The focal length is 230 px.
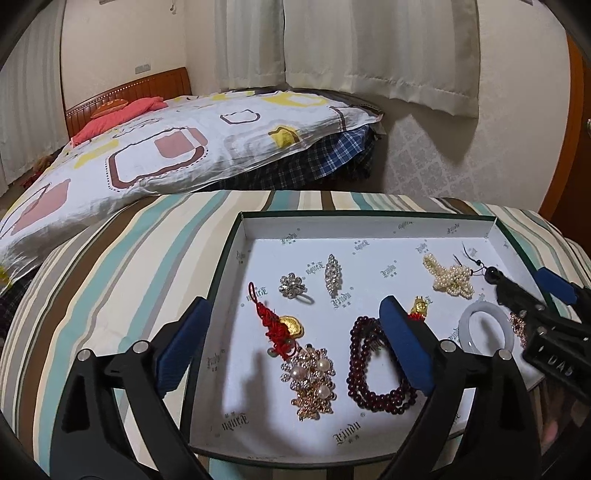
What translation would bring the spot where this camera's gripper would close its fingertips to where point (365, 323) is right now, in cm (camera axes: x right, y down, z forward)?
(5.1, 2.7, 2.1)

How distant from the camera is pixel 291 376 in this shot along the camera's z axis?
121mm

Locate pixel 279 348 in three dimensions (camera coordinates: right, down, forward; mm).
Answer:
(-11, 78, 149)

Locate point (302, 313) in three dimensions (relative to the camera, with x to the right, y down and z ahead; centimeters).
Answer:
(0.5, 6.1, 17.8)

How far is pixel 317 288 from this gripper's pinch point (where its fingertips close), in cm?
7.0

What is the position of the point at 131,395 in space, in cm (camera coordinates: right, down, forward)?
(-4.9, 4.7, 4.2)

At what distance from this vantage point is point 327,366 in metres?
0.14

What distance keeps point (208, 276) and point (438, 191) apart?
2.898 feet

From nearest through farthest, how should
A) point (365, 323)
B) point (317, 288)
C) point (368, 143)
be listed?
point (365, 323) → point (317, 288) → point (368, 143)

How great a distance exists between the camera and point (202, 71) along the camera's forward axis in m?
1.63

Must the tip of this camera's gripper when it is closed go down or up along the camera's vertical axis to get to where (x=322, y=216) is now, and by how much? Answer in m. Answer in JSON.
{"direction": "up", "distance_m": 0.057}

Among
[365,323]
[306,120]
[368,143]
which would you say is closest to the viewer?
[365,323]

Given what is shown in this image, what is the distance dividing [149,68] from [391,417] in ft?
9.27

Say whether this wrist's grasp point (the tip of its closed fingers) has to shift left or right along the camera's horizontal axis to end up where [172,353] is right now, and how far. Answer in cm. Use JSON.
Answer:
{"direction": "left", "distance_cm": 4.6}

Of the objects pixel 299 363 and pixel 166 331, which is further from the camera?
pixel 299 363

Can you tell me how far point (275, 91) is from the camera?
1038mm

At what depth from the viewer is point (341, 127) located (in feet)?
2.23

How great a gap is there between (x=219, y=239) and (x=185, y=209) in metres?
0.11

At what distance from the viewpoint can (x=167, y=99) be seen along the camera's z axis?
177.4 cm

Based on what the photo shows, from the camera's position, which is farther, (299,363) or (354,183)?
(354,183)

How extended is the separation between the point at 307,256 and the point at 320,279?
0.03 meters

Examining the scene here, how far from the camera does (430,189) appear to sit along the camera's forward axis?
0.79 m

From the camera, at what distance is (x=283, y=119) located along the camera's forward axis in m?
0.62

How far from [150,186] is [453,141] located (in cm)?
91.7

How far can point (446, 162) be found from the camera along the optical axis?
0.68 m

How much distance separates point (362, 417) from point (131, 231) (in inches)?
13.97

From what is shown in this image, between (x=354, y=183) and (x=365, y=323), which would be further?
(x=354, y=183)
